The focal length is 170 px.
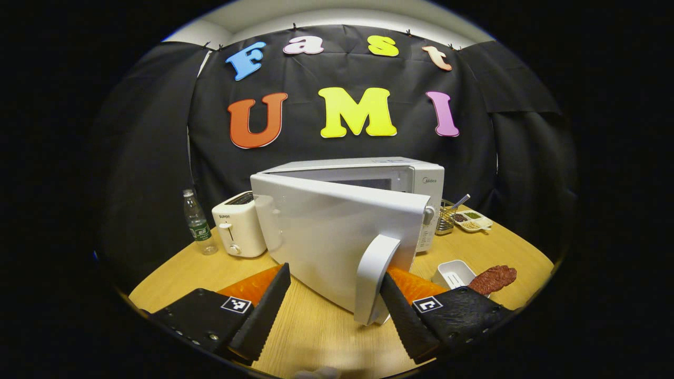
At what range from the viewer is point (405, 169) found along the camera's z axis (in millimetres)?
317

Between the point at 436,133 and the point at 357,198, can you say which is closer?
the point at 357,198

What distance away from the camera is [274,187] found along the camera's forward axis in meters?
0.241

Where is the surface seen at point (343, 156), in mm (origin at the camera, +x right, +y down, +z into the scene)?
(35, -174, 710)

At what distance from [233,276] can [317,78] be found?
35.71 inches

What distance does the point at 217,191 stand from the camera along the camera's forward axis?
679mm

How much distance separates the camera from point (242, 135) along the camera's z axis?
639mm

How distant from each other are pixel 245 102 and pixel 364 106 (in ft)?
1.846

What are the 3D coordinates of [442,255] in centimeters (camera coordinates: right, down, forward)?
(27.1, 18.2, 33.8)

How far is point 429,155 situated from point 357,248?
739 millimetres

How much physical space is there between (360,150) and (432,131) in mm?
382

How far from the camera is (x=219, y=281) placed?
0.271 m

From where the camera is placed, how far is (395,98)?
0.653 m

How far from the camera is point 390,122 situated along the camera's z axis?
681mm

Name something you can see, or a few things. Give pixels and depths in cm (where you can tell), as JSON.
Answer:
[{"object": "white microwave", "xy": [363, 210], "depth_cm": 14.2}, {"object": "white toaster", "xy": [239, 230], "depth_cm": 34.8}, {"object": "wooden table", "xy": [316, 337]}, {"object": "small white tray", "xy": [452, 272], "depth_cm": 25.8}, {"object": "wire basket", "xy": [446, 218]}, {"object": "water bottle", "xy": [196, 215]}]

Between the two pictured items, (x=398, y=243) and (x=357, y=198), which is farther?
(x=357, y=198)

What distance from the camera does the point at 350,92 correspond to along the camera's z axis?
646mm

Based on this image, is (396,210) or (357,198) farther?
(357,198)
